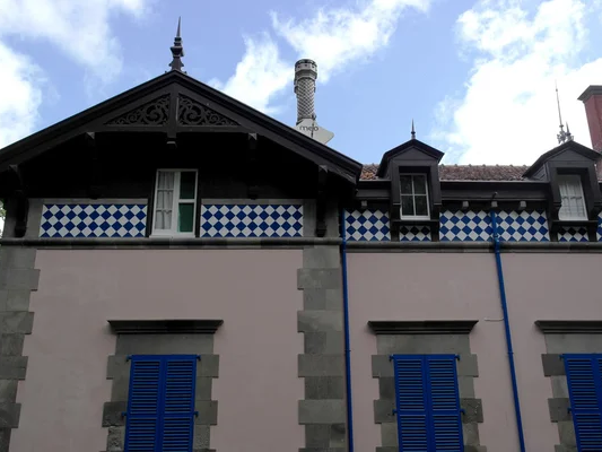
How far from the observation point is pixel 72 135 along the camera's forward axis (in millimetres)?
10656

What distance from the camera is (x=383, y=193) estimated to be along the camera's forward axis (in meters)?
11.3

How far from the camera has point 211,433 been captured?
31.6 feet

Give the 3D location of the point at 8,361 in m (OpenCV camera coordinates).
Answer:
(-4.46, 2.06, 9.88)

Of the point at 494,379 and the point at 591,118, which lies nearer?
the point at 494,379

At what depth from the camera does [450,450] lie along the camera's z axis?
32.4 feet

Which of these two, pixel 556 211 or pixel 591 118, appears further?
pixel 591 118

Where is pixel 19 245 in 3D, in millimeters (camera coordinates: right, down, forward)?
(-4608, 324, 10607)

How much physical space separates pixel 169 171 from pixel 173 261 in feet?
5.58

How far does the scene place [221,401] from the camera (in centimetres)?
980

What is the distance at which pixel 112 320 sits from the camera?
397 inches

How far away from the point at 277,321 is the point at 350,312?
124 centimetres

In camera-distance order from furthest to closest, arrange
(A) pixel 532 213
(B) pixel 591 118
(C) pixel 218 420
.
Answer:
(B) pixel 591 118, (A) pixel 532 213, (C) pixel 218 420

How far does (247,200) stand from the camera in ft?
36.3

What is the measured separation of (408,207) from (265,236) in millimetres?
2632

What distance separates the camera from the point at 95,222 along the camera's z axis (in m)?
10.9

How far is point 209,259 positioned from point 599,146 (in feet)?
29.2

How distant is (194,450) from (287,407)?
149 cm

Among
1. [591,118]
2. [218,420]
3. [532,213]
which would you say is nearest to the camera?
[218,420]

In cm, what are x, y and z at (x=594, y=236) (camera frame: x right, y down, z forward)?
(522, 19, 1144)

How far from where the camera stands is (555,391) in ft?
33.8

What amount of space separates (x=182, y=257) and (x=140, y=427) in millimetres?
2713
